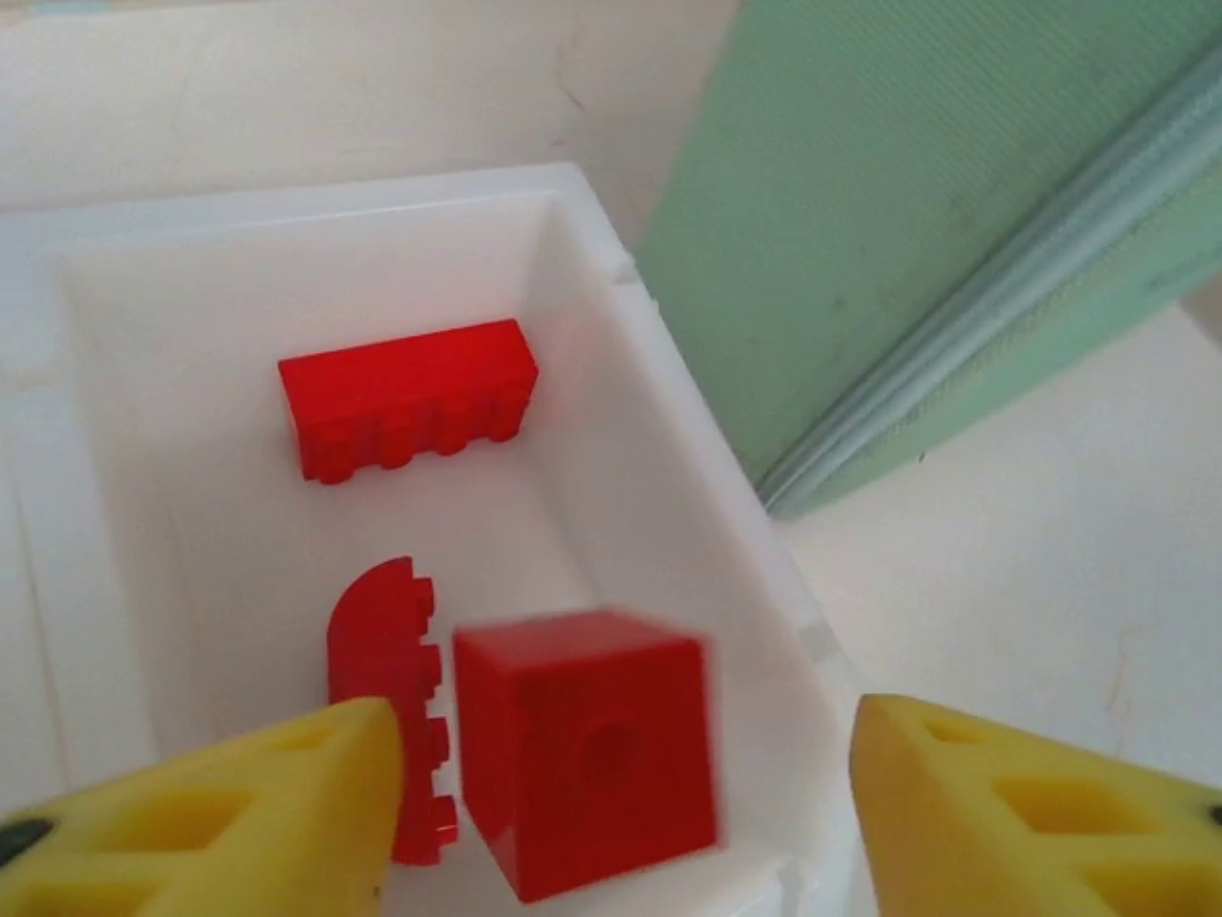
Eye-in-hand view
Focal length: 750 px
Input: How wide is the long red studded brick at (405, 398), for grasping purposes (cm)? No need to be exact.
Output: approx. 3 cm
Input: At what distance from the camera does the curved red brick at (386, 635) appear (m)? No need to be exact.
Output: approx. 0.16 m
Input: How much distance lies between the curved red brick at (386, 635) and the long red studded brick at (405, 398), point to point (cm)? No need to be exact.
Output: approx. 6 cm
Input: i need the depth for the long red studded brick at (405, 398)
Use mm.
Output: approx. 190 mm
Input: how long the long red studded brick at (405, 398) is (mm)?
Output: approx. 63 mm
